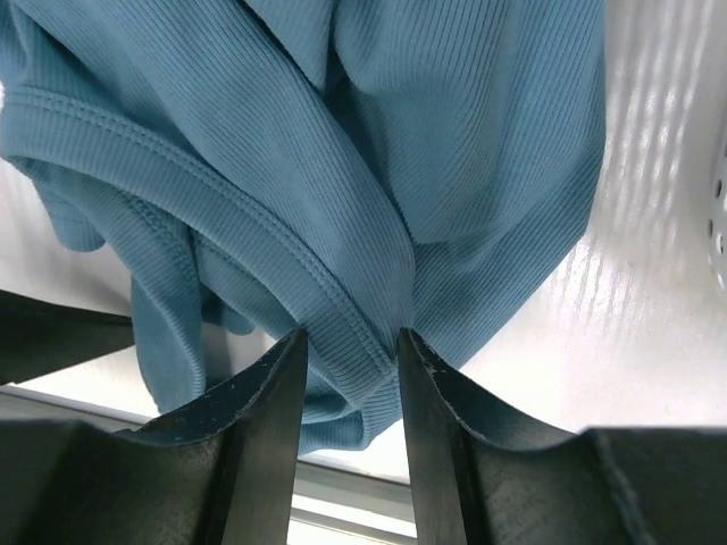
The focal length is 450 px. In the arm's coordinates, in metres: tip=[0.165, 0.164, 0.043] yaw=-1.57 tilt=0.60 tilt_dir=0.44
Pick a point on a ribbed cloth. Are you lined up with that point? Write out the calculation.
Ribbed cloth: at (352, 170)
Spot straight below the gripper: (352, 336)
Gap right in the image ~ 0.000 m
Gap up in the image ~ 0.054 m
Image right, in the arm's axes = (cos(yaw), sin(yaw)) = (cos(-1.57), sin(-1.57)) = (0.001, -1.000)
Image up, in the arm's axes = (-sin(yaw), cos(yaw)) = (1.000, 0.001)
Move = gap right * image right + gap up * image up = 0.000 * (0.001, -1.000) + 0.054 * (1.000, 0.001) = (0.054, 0.000) m
Target = tip + move = (0.165, 0.164) + (0.054, 0.000) = (0.219, 0.164) m
Distance to move = sqrt(0.054**2 + 0.000**2) = 0.054 m
Lined up (within 0.02 m)? 0.054 >= 0.02, so no
